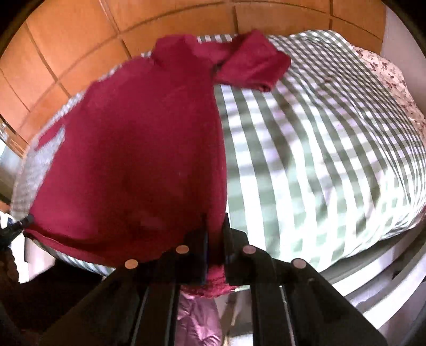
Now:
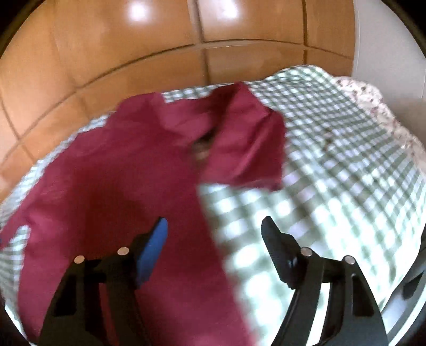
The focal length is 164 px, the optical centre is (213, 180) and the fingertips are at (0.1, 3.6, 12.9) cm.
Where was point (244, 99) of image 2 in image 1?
[256, 39]
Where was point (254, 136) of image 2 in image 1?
[260, 63]
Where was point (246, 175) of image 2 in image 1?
[247, 80]
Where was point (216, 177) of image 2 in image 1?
[225, 79]
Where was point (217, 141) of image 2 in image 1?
[230, 60]
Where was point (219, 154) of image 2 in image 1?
[230, 67]
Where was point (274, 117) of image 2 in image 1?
[281, 55]
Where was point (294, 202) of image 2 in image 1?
[280, 101]
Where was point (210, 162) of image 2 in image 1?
[222, 71]
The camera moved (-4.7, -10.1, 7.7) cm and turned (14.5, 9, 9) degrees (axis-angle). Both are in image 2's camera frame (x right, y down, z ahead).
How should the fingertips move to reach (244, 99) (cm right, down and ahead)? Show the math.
Match in image 1: (256, 39)
Lens distortion: too large to triangulate
Depth: about 24.4 cm
Right of the camera: about 5.0 cm
Down from the camera: about -13.5 cm
Offset = (right, down, depth) - fingertips = (5.0, -13.5, 24.4) - (0.1, 3.6, 12.9) = (4.9, -17.1, 11.5) cm
Is that point where the fingertips would close? no
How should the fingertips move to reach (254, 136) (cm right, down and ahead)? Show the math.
Match in image 1: (260, 63)
Lens distortion: too large to triangulate
Depth: about 23.2 cm
Right of the camera: about 6.0 cm
Down from the camera: about -6.6 cm
Offset = (right, down, depth) - fingertips = (6.0, -6.6, 23.2) - (0.1, 3.6, 12.9) = (5.9, -10.2, 10.3) cm
Is that point where the fingertips would close? no
